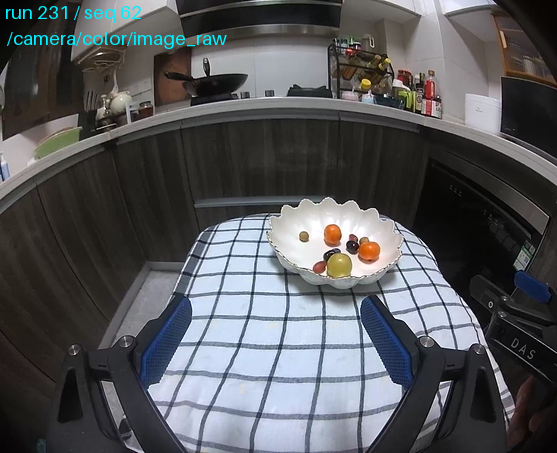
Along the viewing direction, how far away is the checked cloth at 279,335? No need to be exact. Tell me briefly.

Around 30 centimetres.

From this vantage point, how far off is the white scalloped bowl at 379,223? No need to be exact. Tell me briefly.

Depth: 46 centimetres.

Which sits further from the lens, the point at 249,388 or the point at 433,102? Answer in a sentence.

I'd go with the point at 433,102.

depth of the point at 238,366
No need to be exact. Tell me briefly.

Approximately 25 centimetres.

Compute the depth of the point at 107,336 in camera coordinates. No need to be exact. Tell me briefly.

Close to 63 centimetres.

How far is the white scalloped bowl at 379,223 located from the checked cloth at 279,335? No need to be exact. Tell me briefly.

Roughly 34 centimetres.

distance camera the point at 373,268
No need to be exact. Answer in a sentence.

The point at 373,268 sits about 40 centimetres away.

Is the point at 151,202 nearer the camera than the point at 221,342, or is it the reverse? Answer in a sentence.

The point at 221,342 is closer.

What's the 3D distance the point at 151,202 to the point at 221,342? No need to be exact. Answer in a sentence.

The distance is about 80 centimetres.

